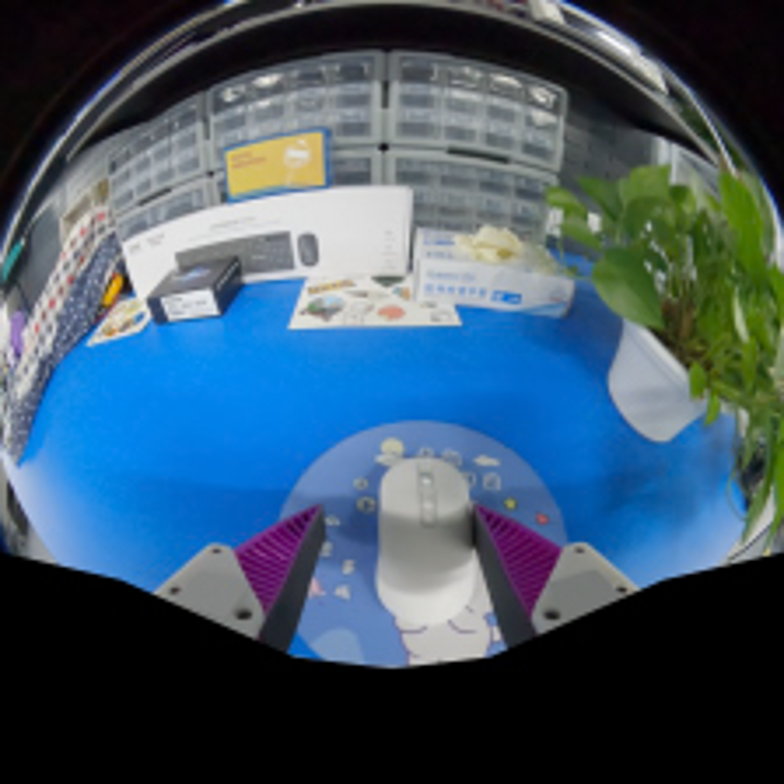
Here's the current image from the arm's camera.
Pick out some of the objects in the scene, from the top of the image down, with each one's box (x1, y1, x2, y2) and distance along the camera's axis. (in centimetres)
yellow box: [224, 130, 332, 200], 29.7 cm
clear plastic drawer cabinet: [385, 147, 556, 242], 39.1 cm
clear plastic drawer cabinet: [214, 147, 385, 203], 35.6 cm
blue white glove box: [413, 228, 574, 318], 35.5 cm
small black box: [147, 256, 242, 322], 33.8 cm
sticker sheet: [290, 276, 462, 329], 38.7 cm

